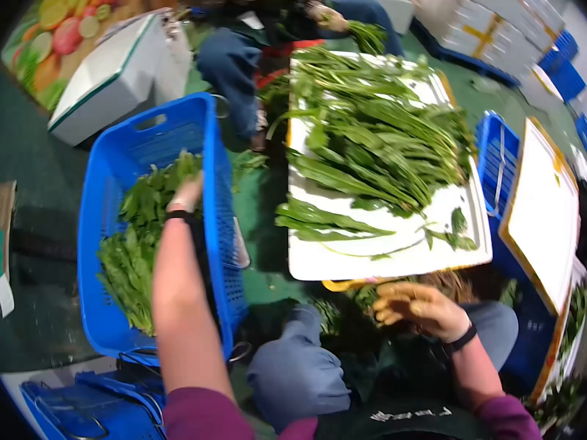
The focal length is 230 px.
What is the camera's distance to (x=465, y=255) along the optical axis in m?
0.38

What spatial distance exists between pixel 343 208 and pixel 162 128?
54.3 centimetres

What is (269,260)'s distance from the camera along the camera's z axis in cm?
73.6

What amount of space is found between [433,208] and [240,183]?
640mm

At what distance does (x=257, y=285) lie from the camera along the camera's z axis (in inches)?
28.10

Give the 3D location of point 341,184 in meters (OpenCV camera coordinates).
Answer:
(0.082, -0.061, 0.373)

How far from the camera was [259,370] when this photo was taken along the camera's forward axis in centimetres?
27.0

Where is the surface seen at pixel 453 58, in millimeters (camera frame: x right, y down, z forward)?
(1122, -1158, 981)

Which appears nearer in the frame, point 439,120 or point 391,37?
point 439,120

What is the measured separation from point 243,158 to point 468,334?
861 millimetres

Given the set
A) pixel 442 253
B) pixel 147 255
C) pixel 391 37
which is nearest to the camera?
pixel 442 253

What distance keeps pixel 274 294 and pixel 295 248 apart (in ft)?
1.25

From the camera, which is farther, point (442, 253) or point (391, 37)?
point (391, 37)

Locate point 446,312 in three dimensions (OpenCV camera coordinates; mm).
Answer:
(220, 137, 253)

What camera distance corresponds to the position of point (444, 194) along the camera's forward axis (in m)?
0.43

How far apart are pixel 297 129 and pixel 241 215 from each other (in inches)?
16.77

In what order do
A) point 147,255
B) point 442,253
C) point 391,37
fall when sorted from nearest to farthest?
1. point 442,253
2. point 147,255
3. point 391,37

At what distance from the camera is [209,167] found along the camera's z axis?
0.41 metres

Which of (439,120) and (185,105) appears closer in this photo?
(439,120)

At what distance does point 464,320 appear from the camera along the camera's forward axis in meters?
0.25

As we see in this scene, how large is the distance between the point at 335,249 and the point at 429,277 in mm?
432

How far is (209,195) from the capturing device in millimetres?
394

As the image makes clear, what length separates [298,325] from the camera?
1.297 ft
